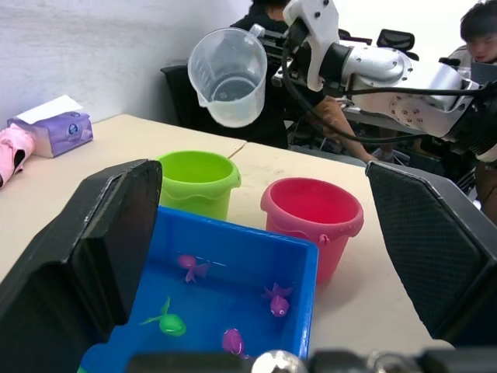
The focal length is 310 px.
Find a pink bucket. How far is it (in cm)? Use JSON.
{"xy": [313, 210], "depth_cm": 37.6}
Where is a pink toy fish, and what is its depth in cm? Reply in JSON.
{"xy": [187, 262], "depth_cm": 31.5}
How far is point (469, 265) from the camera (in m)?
0.06
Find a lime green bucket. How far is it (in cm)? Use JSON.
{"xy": [200, 194], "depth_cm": 33.8}
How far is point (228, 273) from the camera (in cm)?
30.9
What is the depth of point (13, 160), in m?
0.47
